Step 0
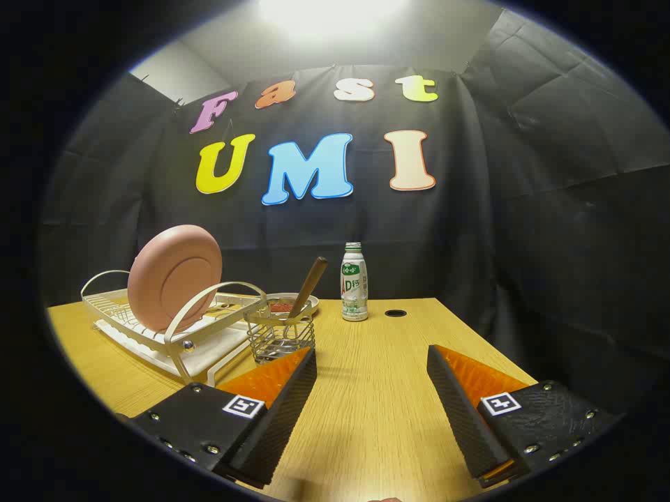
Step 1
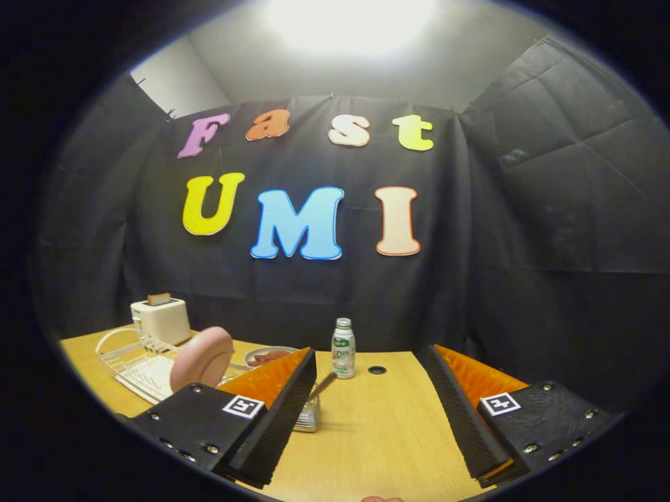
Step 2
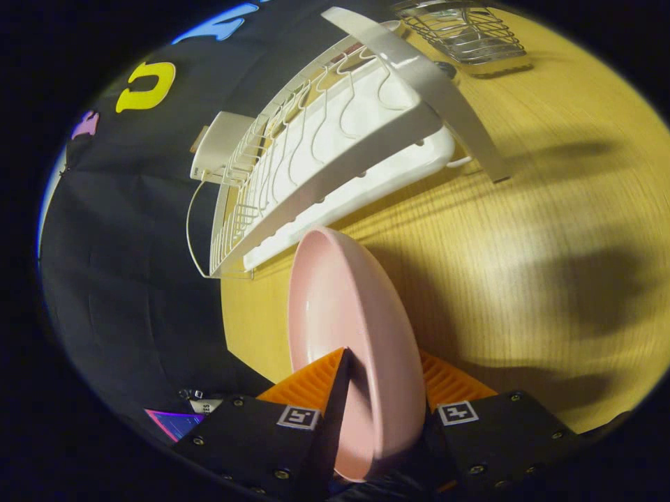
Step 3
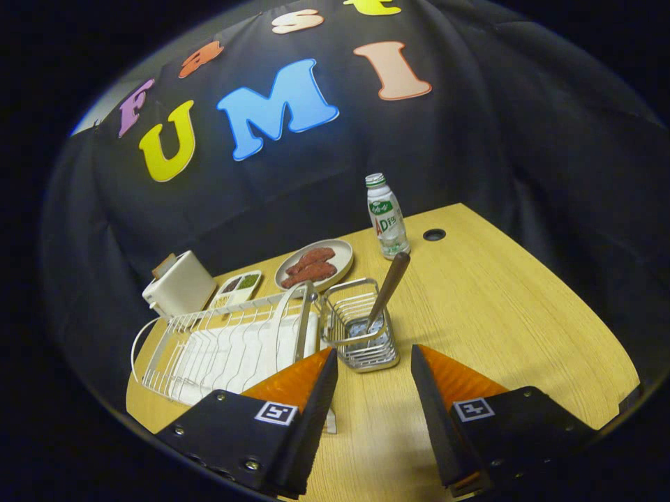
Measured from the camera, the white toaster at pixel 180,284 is 0.527 metres away.
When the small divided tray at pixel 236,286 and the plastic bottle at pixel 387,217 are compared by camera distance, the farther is the small divided tray.
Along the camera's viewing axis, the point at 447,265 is 0.370 metres out.
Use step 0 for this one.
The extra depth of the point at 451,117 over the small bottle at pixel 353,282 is 0.225 metres.
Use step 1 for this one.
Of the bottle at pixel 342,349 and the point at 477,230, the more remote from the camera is the point at 477,230.
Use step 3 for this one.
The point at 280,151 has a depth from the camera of 0.597 metres.
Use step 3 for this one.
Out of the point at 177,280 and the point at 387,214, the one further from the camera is the point at 177,280.
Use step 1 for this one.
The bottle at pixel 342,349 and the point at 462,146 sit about 1.038 metres from each other.
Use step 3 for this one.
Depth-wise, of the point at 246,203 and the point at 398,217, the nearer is the point at 398,217.
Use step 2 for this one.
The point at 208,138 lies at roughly 0.419 metres from the camera.
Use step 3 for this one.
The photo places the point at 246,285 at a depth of 0.591 metres.
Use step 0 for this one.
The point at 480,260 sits 0.664 metres from the camera.
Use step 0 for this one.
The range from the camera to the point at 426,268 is 0.704 metres.
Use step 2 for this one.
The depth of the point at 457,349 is 0.111 metres.
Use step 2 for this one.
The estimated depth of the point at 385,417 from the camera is 0.059 metres.
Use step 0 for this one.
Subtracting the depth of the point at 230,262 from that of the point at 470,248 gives -0.143 metres.
